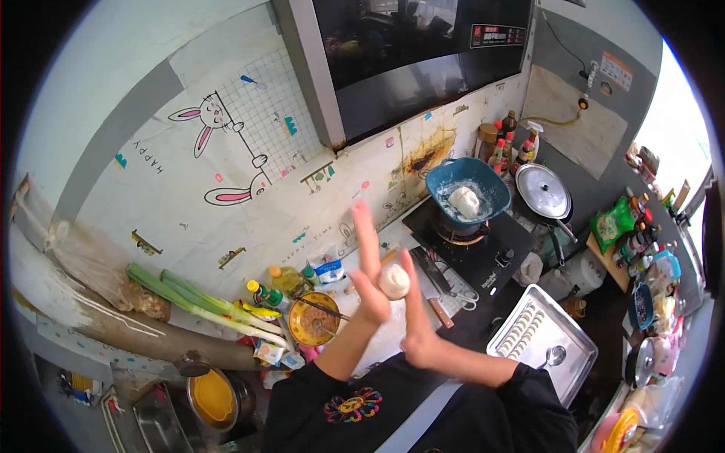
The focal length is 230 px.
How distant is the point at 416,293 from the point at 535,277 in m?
1.39

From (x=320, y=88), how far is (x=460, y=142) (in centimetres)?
73.2

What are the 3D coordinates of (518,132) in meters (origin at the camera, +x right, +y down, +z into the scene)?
(0.955, -0.670, 1.113)

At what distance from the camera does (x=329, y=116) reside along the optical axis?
38.6cm

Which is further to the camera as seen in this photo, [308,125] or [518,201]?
[518,201]

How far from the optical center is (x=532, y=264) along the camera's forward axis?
4.010 ft

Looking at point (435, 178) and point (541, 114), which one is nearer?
point (435, 178)

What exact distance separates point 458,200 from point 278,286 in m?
0.66

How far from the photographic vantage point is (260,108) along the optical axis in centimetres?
35.4

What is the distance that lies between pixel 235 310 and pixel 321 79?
2.052 ft

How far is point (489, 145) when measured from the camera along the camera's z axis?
919 mm

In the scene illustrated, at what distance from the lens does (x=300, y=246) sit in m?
0.71

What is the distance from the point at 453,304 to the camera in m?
0.74

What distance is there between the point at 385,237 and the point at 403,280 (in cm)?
67.9

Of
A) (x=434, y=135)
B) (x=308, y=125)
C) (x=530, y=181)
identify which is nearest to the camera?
(x=308, y=125)

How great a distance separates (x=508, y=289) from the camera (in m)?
1.37

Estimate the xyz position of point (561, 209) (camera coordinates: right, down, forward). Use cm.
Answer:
(82.6, -12.7, 71.8)

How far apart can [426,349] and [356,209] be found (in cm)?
19.3

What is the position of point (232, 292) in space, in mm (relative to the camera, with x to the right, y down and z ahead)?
(-432, 172, 650)

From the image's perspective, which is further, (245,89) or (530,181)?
(530,181)

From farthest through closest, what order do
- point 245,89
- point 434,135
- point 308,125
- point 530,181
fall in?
point 530,181 > point 434,135 > point 308,125 > point 245,89

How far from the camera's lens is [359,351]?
30.6cm

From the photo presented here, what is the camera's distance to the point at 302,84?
34.8 centimetres
